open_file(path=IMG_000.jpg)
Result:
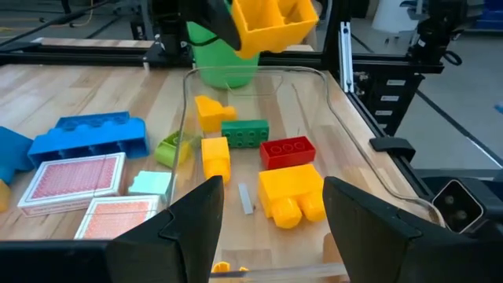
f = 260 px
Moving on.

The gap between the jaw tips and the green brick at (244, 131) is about 23.0 centimetres.
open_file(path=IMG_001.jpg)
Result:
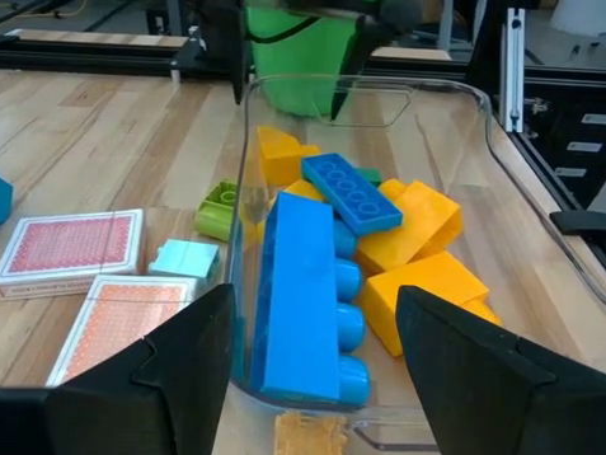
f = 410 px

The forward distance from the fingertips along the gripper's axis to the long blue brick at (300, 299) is 9.8 centimetres.
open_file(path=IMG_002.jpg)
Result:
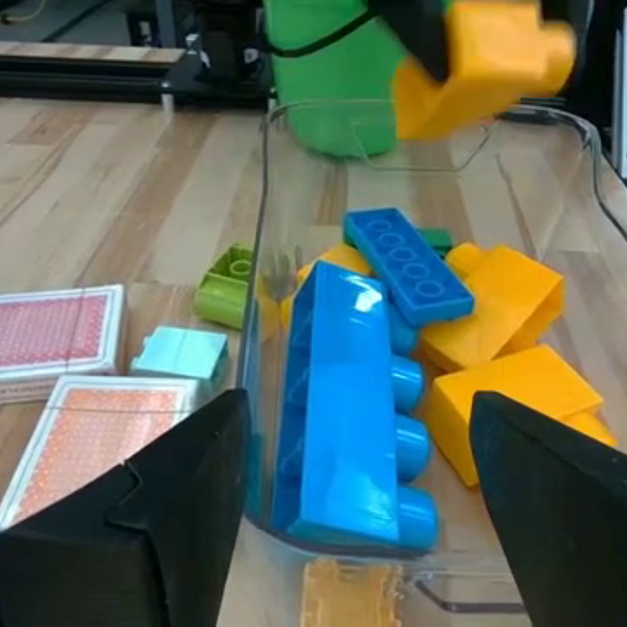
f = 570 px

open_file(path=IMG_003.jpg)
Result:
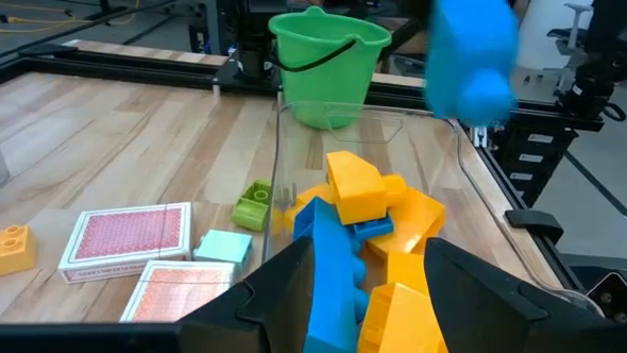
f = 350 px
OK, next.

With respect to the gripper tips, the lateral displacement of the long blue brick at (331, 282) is 1.8 centimetres to the left.
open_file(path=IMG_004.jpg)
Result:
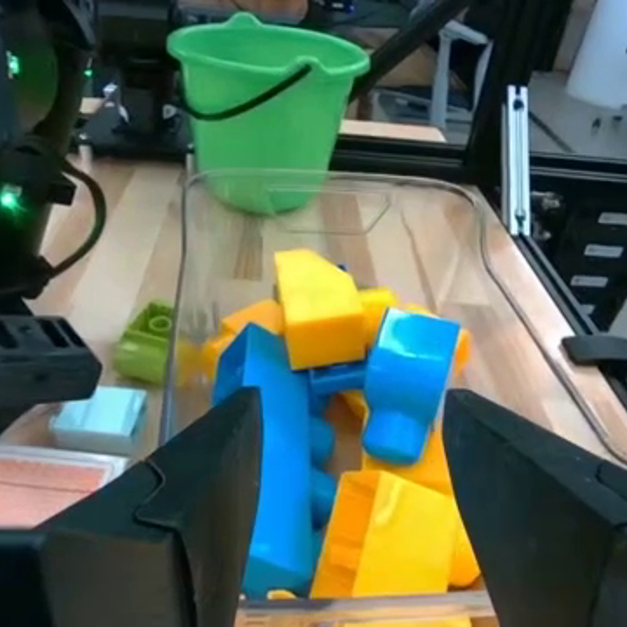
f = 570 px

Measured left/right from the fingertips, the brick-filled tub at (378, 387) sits 1.9 centimetres to the right.
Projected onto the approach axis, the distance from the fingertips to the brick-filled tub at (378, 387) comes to 11.7 centimetres.
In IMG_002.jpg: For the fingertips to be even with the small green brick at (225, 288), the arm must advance 20.9 centimetres.
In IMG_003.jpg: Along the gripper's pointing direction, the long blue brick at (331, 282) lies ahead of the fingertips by 10.8 centimetres.
